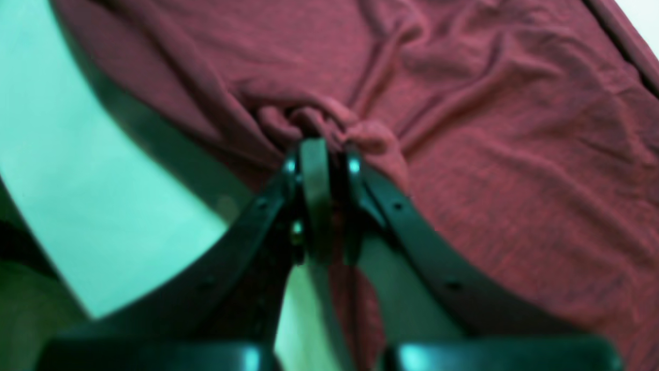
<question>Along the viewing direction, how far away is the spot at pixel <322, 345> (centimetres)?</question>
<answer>15.6 centimetres.</answer>
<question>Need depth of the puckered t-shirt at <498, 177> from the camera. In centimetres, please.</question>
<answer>18.1 centimetres.</answer>
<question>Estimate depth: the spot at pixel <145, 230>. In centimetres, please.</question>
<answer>17.6 centimetres.</answer>
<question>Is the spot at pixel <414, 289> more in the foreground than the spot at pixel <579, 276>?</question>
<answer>Yes.</answer>
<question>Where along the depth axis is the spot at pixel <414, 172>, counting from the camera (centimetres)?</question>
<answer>18.2 centimetres.</answer>
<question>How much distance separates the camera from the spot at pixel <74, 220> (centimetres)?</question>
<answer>17.6 centimetres.</answer>
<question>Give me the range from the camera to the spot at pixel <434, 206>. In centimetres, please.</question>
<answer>17.4 centimetres.</answer>
